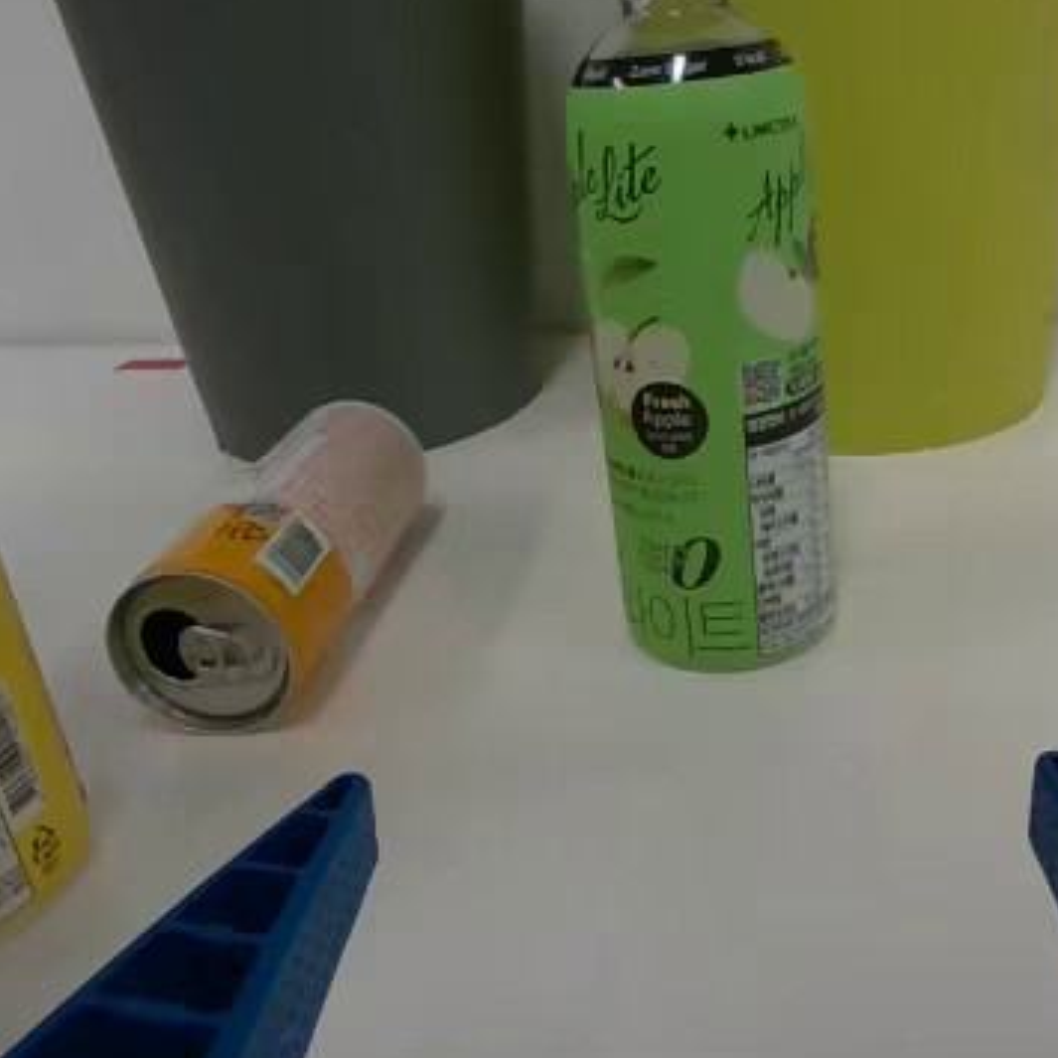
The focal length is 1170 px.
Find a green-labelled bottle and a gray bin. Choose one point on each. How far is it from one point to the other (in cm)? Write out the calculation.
Green-labelled bottle: at (695, 311), depth: about 29.0 cm
Gray bin: at (338, 147), depth: about 44.7 cm
Gap in the image plane: about 16.1 cm
Depth gap = 44.7 - 29.0 = 15.7 cm
Distance = sqrt(gap in the image plane^2 + depth gap^2) = sqrt(16.1^2 + 15.7^2) = 22.5 cm
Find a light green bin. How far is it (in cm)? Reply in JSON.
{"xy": [892, 114], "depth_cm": 40.7}
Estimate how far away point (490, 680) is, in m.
0.34
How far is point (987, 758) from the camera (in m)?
0.29
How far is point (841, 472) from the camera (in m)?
0.46
